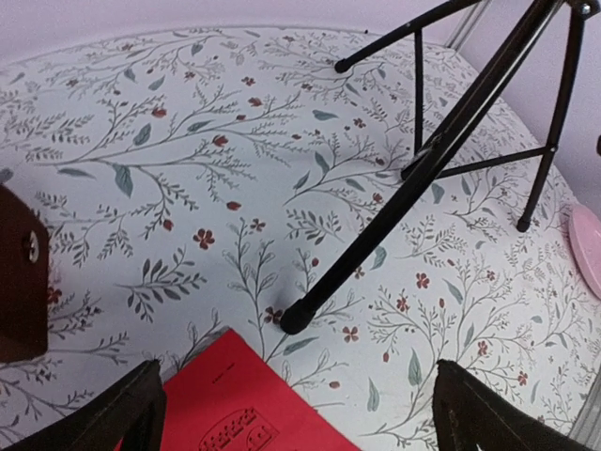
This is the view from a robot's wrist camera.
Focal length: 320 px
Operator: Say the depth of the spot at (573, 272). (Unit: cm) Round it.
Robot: Around 37 centimetres.
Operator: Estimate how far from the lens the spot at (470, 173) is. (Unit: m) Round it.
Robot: Depth: 0.40 metres.
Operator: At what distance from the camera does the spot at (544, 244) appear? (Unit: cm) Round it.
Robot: Maybe 38 centimetres.
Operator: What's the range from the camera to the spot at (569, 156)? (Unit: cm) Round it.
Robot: Depth: 53 centimetres.
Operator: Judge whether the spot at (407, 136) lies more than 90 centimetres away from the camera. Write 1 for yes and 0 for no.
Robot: 0
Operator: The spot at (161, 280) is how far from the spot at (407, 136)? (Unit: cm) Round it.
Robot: They're about 33 centimetres apart.
